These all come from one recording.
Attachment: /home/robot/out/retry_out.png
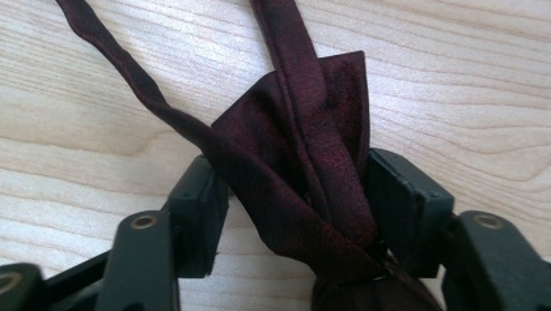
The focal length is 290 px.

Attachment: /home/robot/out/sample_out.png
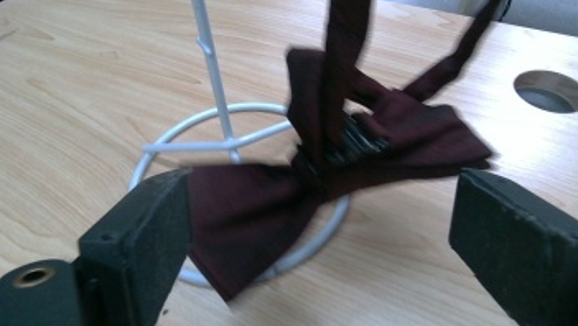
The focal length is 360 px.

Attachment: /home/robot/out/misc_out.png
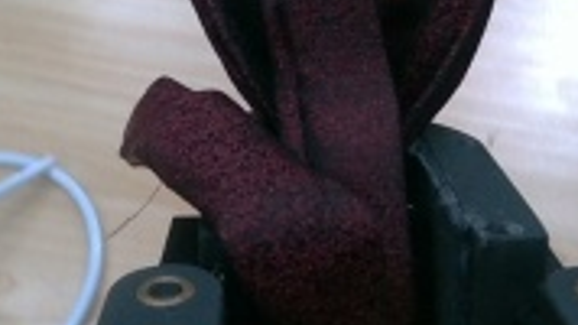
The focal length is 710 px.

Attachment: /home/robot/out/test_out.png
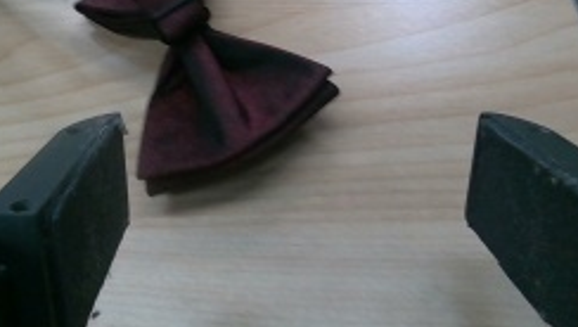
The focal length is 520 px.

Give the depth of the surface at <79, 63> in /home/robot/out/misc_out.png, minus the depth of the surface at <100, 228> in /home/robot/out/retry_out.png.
26.3 cm
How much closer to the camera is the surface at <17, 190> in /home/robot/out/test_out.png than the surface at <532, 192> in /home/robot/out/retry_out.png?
4.3 cm
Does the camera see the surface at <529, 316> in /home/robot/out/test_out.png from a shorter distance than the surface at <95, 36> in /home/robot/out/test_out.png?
yes
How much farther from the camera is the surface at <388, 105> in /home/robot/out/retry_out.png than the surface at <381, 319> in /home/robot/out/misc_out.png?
3.0 cm
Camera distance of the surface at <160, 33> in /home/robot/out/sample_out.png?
approximately 34.4 cm
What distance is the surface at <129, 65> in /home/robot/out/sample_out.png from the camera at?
approximately 31.4 cm
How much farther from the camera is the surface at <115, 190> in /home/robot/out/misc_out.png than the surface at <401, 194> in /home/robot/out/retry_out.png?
24.0 cm
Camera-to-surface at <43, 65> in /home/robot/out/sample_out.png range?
approximately 32.4 cm
